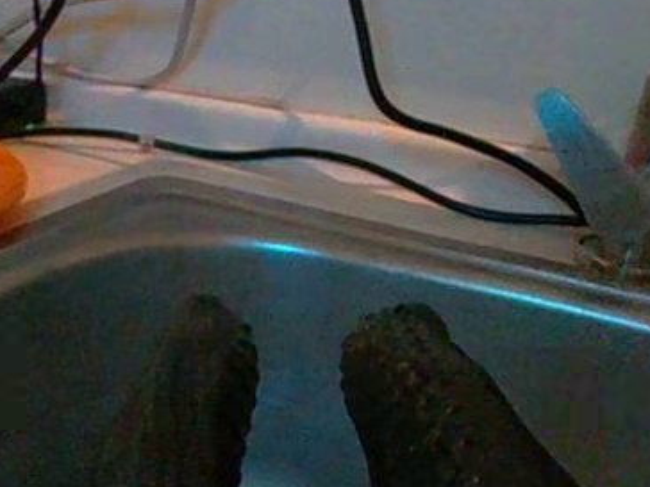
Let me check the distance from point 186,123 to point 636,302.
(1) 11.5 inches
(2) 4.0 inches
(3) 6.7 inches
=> 1
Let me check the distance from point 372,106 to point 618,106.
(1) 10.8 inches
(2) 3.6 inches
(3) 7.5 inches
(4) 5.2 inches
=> 4
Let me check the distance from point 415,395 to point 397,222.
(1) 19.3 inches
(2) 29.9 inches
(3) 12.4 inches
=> 3
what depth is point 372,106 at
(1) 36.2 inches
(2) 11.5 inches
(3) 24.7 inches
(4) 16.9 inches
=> 4
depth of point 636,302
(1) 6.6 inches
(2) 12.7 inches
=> 2
